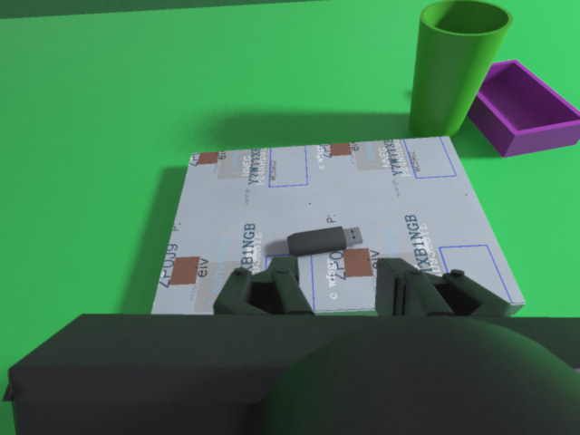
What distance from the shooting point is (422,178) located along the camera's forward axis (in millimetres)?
285

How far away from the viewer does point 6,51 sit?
1.788ft

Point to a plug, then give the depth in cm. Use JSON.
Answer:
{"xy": [323, 240], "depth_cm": 24.2}

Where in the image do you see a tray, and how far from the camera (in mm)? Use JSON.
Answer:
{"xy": [522, 111], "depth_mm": 350}

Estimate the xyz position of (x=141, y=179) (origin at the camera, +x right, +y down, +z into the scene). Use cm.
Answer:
(-14.3, -3.6, 33.5)

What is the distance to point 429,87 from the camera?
11.64 inches

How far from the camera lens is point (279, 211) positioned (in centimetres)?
27.5

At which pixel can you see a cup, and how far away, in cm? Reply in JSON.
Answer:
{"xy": [453, 62], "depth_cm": 26.8}

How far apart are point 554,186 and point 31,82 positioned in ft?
2.05

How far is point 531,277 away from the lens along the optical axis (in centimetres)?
24.2

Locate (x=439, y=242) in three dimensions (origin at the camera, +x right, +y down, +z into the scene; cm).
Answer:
(10.6, 1.8, 24.6)

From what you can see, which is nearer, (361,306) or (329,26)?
(361,306)

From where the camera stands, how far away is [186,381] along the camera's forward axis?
59mm

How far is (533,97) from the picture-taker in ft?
1.15

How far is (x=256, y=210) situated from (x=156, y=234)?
0.09 metres

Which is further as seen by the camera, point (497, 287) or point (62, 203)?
point (62, 203)

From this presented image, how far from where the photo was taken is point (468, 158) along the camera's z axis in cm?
32.0

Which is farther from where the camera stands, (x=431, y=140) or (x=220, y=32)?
(x=220, y=32)

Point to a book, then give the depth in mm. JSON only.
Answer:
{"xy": [323, 191], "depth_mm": 285}

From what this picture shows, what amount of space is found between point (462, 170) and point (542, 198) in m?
0.07

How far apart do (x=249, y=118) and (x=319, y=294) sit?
0.23 meters
